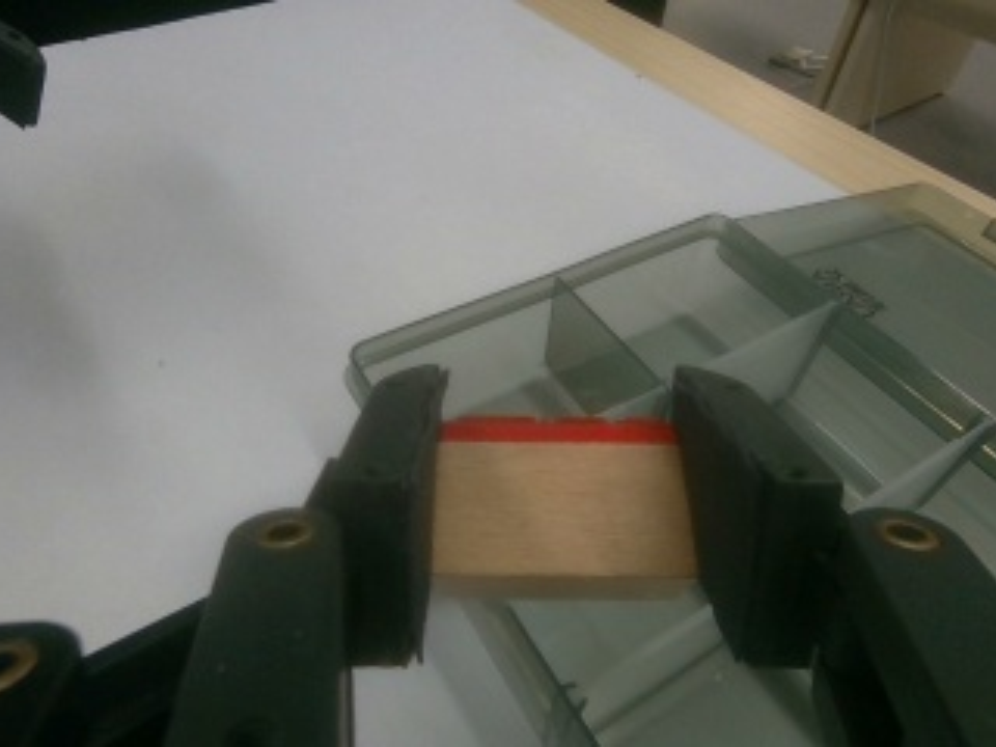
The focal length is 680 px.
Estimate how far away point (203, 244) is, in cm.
26.7
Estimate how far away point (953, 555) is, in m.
0.062
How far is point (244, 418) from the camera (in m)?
0.211
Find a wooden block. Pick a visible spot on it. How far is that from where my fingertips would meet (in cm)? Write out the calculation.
Where the fingertips would meet: pixel (551, 414), depth ≈ 11.2 cm
Wooden block: pixel (558, 493), depth ≈ 8.2 cm
Ahead = object depth − fingertip depth = 8.2 − 11.2 = -3.0 cm
Right of the fingertips ≈ -0.1 cm
Down from the fingertips ≈ 0.8 cm
Total distance = √(ahead² + right² + down²) = √((-3.0)² + (-0.1)² + 0.8²) = 3.1 cm
